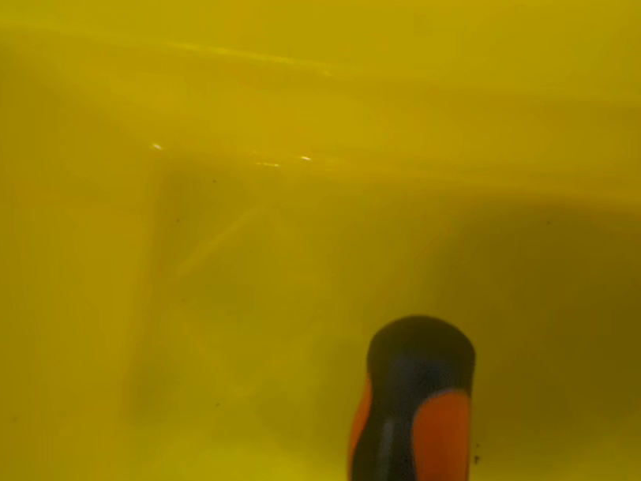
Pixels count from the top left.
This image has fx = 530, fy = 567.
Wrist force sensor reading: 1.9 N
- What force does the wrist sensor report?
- The wrist sensor reports a force of 1.9 N.
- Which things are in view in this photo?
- A handle with two colours can be seen in a plastic container.
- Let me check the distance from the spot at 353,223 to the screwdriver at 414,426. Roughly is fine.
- 3 inches
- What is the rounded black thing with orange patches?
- A tool handle
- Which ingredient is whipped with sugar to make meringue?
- Egg whites
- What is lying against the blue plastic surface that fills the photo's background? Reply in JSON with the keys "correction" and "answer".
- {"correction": "The plastic surface is yellow, not blue.", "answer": "a black and orange handle"}
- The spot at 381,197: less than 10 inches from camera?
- Yes
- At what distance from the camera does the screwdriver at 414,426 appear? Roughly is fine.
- 3 inches
